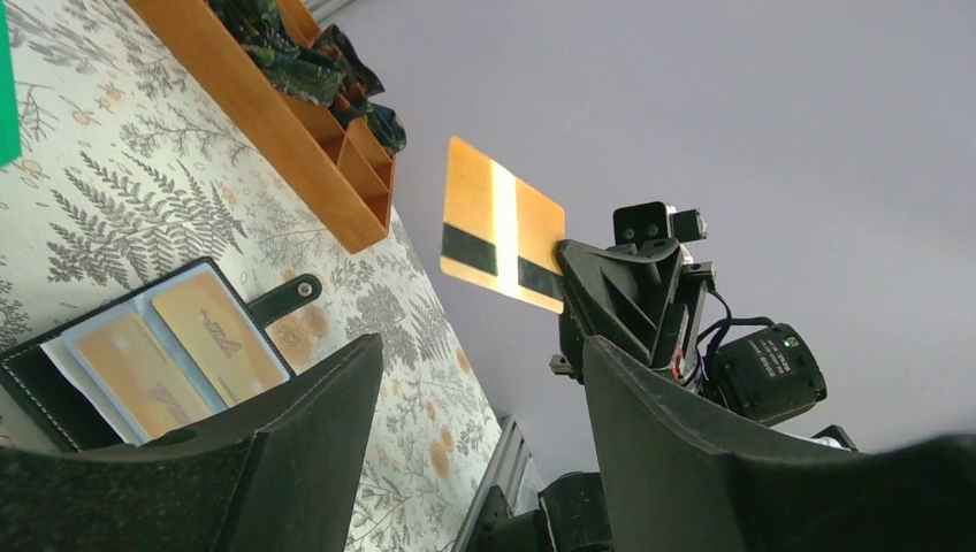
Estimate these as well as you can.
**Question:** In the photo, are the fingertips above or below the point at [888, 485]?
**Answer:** Above

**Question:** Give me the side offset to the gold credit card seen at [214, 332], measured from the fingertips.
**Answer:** 16.0 centimetres to the left

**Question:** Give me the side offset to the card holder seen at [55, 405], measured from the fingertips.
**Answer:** 16.6 centimetres to the left

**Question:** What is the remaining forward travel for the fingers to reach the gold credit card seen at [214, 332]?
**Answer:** Around 8.1 centimetres

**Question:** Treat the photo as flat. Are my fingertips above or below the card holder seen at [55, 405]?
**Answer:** Above

